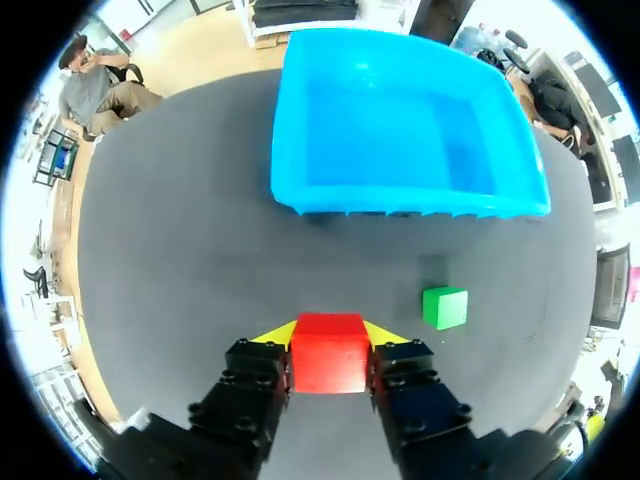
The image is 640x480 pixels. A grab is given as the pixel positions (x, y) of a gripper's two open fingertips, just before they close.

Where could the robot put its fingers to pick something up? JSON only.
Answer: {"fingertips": [[406, 301], [467, 307]]}

